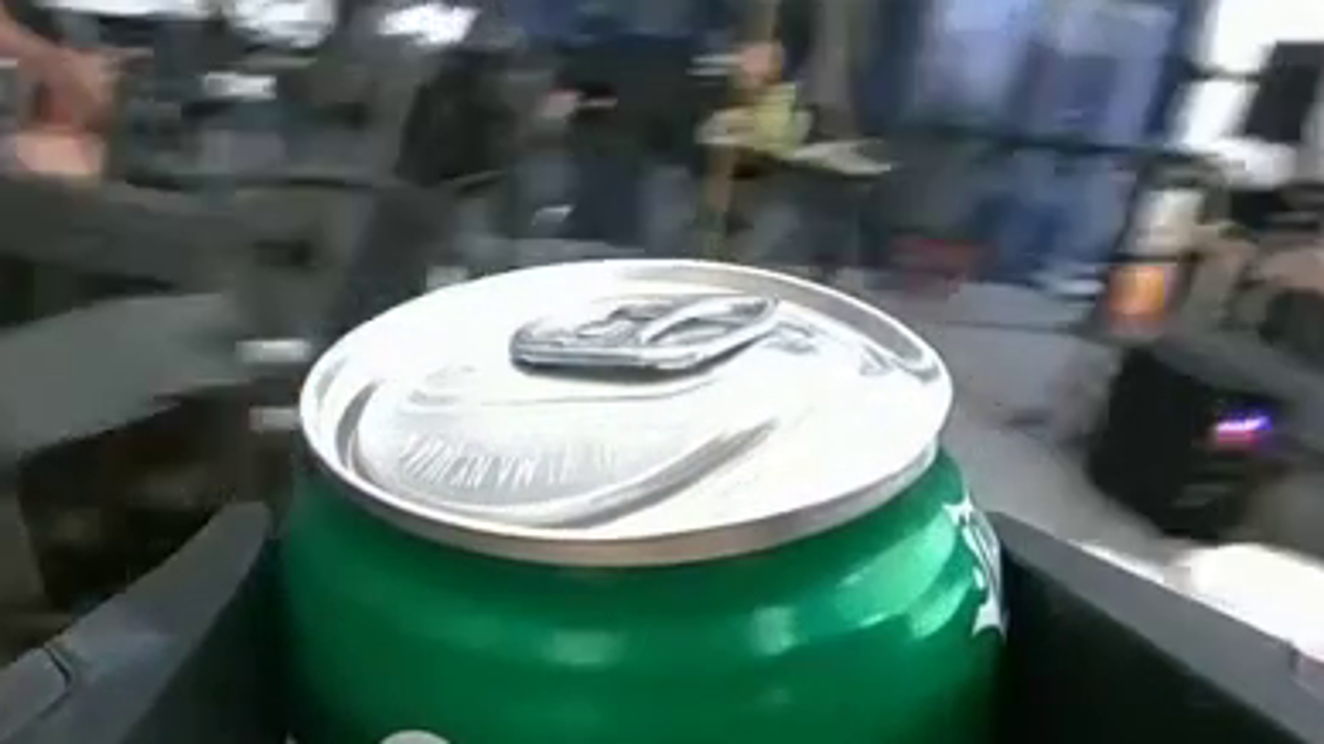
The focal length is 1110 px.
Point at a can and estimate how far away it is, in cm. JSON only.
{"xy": [632, 626], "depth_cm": 7.3}
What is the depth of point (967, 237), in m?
4.699
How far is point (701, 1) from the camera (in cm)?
429.6
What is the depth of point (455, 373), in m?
0.092
